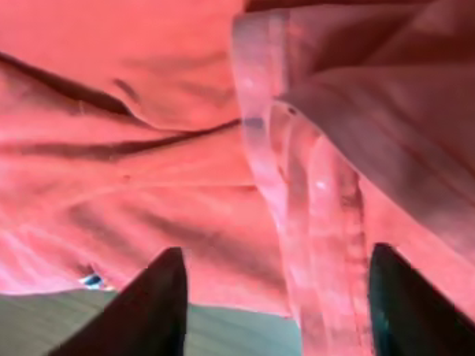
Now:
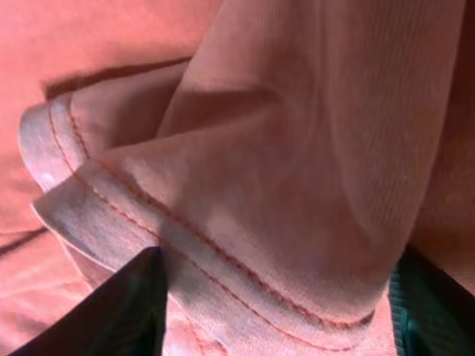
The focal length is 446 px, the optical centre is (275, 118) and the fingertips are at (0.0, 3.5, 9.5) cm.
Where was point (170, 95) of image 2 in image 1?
[393, 30]
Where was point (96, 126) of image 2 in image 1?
[305, 45]
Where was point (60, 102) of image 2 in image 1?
[277, 16]
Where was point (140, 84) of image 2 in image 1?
[362, 14]
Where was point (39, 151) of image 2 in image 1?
[247, 56]
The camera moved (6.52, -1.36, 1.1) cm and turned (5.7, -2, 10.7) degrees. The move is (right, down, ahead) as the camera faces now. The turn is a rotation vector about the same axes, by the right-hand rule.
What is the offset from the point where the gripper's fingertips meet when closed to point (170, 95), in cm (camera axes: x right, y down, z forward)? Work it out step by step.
Match in image 1: (393, 30)
Lens distortion: small
Without the rotation = (393, 30) rotated by (-5.7, 2, -10.7) degrees = (393, 53)
Parallax in x = 393 − 170 = 223 px
Pixels from centre = 393 − 275 = 118 px
Depth = (focal length × move right − pixels from centre × move ahead) / parallax = (446 × 6.52 − 118 × 1.1) / 223 = (2907.92 − 129.8) / 223 = 2778.12 / 223 = 12.5 cm
Right of the camera = (x − centre x) × depth / focal length = (170 − 275) × 12.5 / 446 = -2.9 cm
Down from the camera = (y − centre y) × depth / focal length = (95 − 118) × 12.5 / 446 = -0.6 cm
Offset = (right, down, depth) − fingertips = (-2.9, -0.6, 12.5) − (0.0, 3.5, 9.5) = (-2.9, -4.1, 3.0) cm
Between the fingers? no
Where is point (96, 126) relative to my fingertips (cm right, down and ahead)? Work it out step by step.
Match in image 1: (305, 45)
Lens distortion: small
Without the rotation = (305, 45) rotated by (-5.7, 2, -10.7) degrees = (310, 84)
Parallax in x = 310 − 96 = 214 px
Pixels from centre = 310 − 275 = 35 px
Depth = (focal length × move right − pixels from centre × move ahead) / parallax = (446 × 6.52 − 35 × 1.1) / 214 = (2907.92 − 38.5) / 214 = 2869.42 / 214 = 13.4 cm
Right of the camera = (x − centre x) × depth / focal length = (96 − 275) × 13.4 / 446 = -5.4 cm
Down from the camera = (y − centre y) × depth / focal length = (126 − 118) × 13.4 / 446 = 0.2 cm
Offset = (right, down, depth) − fingertips = (-5.4, 0.2, 13.4) − (0.0, 3.5, 9.5) = (-5.4, -3.3, 3.9) cm
Between the fingers? no
